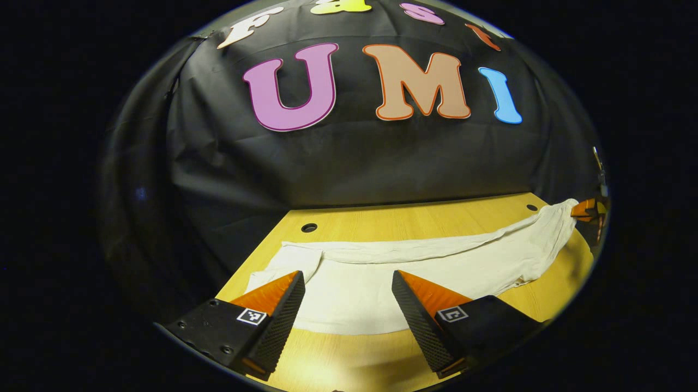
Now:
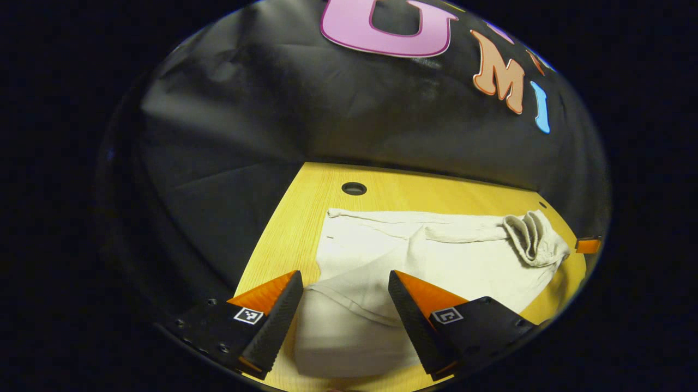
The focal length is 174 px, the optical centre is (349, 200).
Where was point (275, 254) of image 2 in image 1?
[251, 264]
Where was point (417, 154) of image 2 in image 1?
[359, 193]
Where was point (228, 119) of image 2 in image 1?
[231, 190]
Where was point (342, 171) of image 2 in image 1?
[309, 215]
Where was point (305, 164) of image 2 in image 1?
[289, 212]
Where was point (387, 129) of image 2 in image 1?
[326, 182]
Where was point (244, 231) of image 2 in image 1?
hidden
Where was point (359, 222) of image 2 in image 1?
[296, 249]
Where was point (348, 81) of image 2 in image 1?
[287, 156]
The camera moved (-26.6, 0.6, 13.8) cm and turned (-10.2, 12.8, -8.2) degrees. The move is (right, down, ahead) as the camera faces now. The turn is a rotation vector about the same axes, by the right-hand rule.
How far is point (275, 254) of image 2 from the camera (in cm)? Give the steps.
Same point in image 1: (251, 264)
Lens distortion: too large to triangulate
Estimated depth ~ 20.3 cm
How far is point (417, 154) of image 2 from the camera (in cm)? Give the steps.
Same point in image 1: (359, 193)
Lens distortion: too large to triangulate
Estimated depth ~ 42.9 cm
